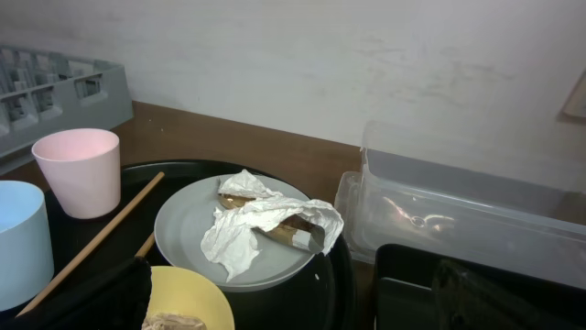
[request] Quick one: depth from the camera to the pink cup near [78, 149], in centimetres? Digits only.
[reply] 34
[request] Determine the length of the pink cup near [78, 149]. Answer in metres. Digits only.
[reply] 0.10
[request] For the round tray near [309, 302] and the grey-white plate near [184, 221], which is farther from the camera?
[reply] grey-white plate
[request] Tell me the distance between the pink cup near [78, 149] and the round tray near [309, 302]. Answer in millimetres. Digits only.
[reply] 305
